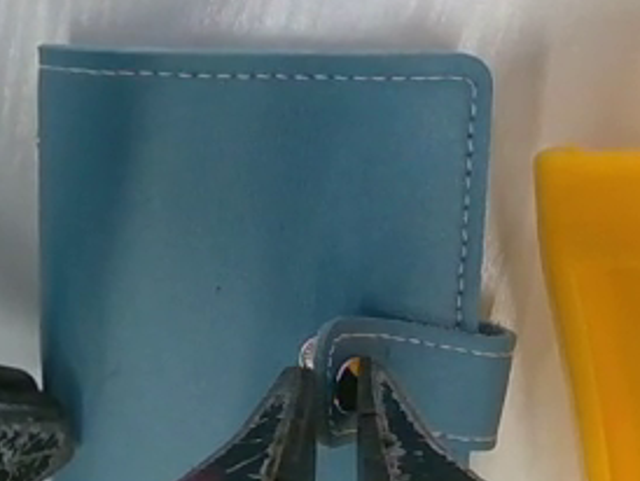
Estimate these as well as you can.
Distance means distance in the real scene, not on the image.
dist point [131, 274] to point [157, 5]?
Answer: 4.7 cm.
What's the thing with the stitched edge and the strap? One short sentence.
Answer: It looks like a small blue wallet or card holder with a strap closure.
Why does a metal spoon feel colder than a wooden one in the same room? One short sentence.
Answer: Metal conducts heat away from your hand faster than wood does.
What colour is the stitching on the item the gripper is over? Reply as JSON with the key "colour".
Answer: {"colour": "white"}
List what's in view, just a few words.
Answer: blue wallet, yellow-orange object, dark scuffed object, gripper jaws, pale surface
distance from camera to the card holder at [232, 220]?
Answer: 15.5 cm.
Estimate the camera's range to point [131, 274].
Answer: 15.9 cm.
I want to know how far point [36, 99] is from the camera.
Answer: 16.9 cm.
